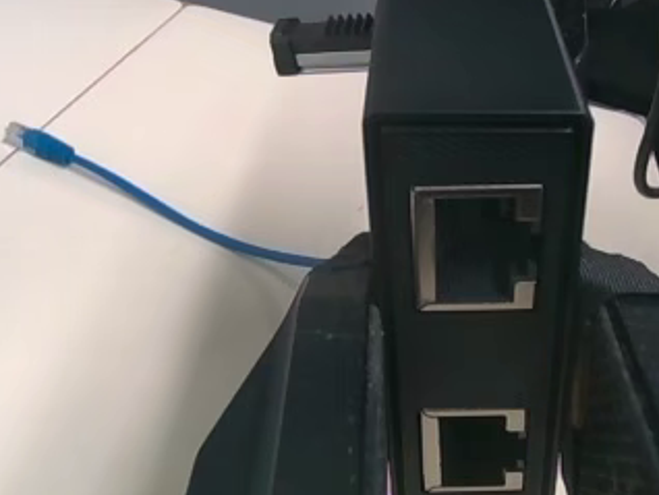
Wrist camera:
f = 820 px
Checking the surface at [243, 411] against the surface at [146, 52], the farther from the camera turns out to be the surface at [146, 52].
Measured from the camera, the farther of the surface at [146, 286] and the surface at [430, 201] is the surface at [146, 286].
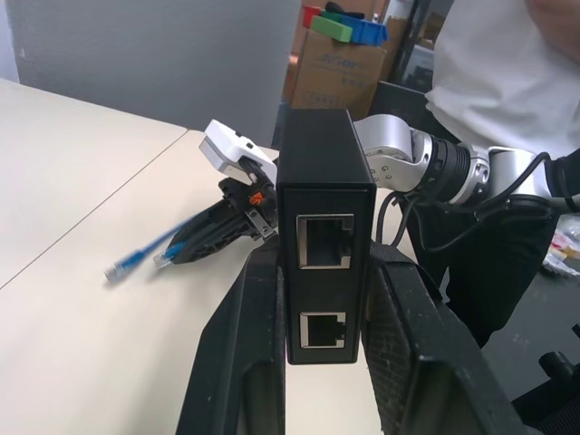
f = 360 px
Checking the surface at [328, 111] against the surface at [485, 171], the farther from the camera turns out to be the surface at [485, 171].
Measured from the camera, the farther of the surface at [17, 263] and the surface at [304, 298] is the surface at [17, 263].
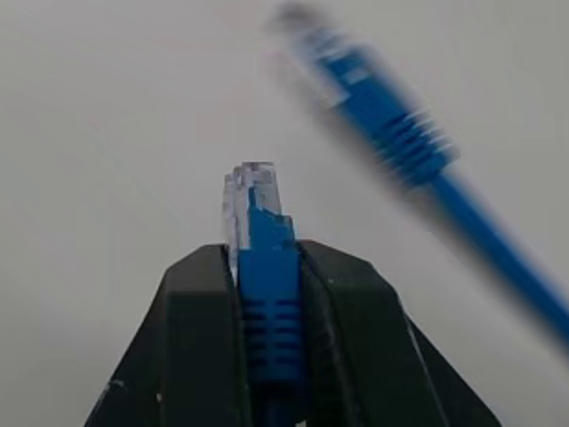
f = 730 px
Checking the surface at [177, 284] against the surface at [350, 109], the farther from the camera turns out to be the surface at [350, 109].
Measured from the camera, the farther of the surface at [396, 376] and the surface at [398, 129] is the surface at [398, 129].
